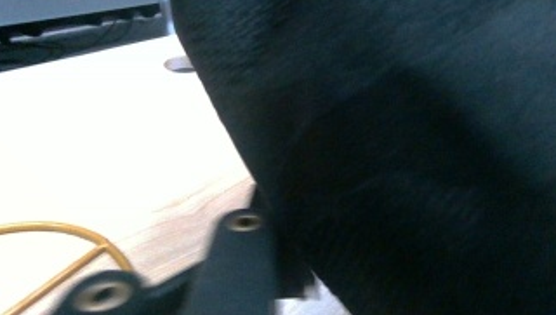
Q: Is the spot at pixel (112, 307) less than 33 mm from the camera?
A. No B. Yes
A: A
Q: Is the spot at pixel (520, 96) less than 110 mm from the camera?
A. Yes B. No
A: A
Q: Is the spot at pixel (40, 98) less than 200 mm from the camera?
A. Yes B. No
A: B
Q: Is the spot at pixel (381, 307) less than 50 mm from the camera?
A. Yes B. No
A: B
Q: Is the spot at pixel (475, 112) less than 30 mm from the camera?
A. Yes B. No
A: B
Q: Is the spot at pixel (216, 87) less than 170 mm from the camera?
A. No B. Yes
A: B
